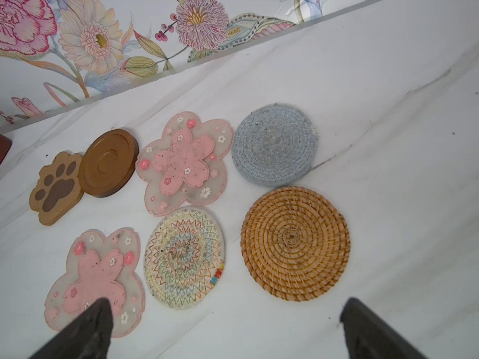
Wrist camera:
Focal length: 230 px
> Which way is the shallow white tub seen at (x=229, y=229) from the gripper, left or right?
This photo doesn't show any shallow white tub.
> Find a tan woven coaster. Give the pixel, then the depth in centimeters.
(x=295, y=243), 23.7 cm
